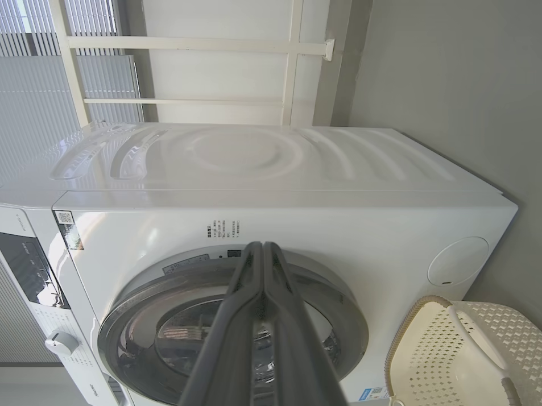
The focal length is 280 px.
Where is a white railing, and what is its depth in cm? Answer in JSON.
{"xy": [291, 47], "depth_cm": 97.1}
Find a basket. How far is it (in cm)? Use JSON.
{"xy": [471, 333], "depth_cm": 35.6}
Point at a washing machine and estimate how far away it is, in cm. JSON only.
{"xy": [124, 220], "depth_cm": 36.5}
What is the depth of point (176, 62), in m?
1.003
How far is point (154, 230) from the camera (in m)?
0.375
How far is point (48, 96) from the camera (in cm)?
102.0
